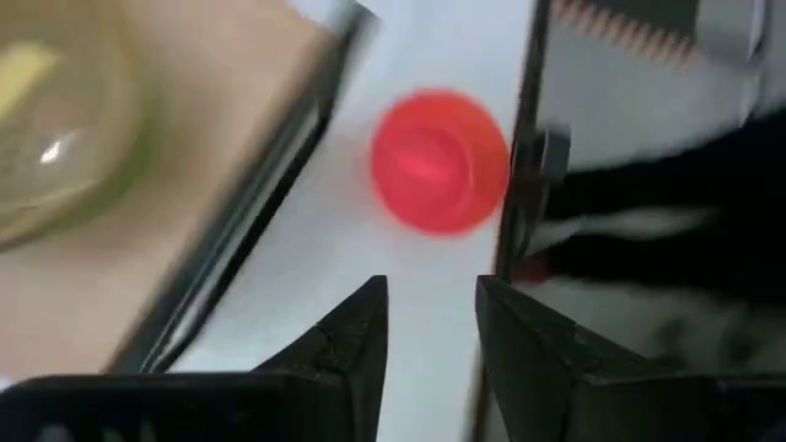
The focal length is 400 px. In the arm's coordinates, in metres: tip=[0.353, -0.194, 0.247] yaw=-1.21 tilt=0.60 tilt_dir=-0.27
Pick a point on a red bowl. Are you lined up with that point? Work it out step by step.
Red bowl: pixel (439, 160)
Going straight down, the gripper lands at: (300, 280)
Gap right in the picture ≈ 0.127 m
Gap up in the picture ≈ 0.116 m
Picture right, in the arm's axes = (cos(yaw), sin(yaw)) = (cos(-1.21), sin(-1.21)) = (0.353, -0.936)
Picture up, in the arm's axes = (-sin(yaw), cos(yaw)) = (0.936, 0.353)
Move = gap right * picture right + gap up * picture up = 0.127 * (0.353, -0.936) + 0.116 * (0.936, 0.353) = (0.153, -0.078) m
New position = tip + move = (0.353, -0.194) + (0.153, -0.078) = (0.506, -0.272) m
Length of the move = sqrt(0.153^2 + (-0.078)^2) = 0.172 m
Lined up (within 0.02 m)? 0.172 >= 0.02, so no
